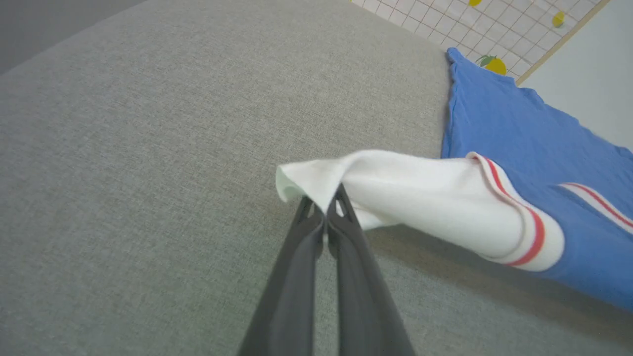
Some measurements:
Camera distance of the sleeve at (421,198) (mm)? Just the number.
118
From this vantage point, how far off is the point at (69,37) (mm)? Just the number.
194
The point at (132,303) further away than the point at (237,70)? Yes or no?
no
